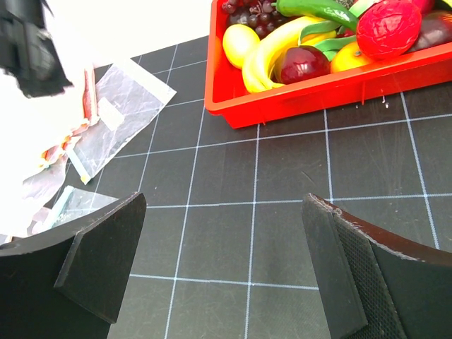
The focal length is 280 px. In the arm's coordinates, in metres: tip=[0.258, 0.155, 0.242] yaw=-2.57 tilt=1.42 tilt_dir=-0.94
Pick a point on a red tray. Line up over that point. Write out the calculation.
Red tray: pixel (427, 67)
Going straight down, the gripper lands at: (298, 274)
Gap right in the image ≈ 0.195 m
Gap up in the image ≈ 0.220 m
Image right, in the arm's axes = (cos(yaw), sin(yaw)) = (cos(-2.57), sin(-2.57)) = (-0.841, -0.541)
Image up, in the arm's axes = (-sin(yaw), cos(yaw)) = (0.541, -0.841)
Move = gap right * image right + gap up * image up = 0.195 * (-0.841, -0.541) + 0.220 * (0.541, -0.841) = (-0.045, -0.291) m
New position = tip + move = (0.258, 0.155) + (-0.045, -0.291) = (0.213, -0.136) m
Distance to move = sqrt((-0.045)^2 + (-0.291)^2) = 0.294 m
Lined up before moving (within 0.02 m)? 0.294 >= 0.02, so no
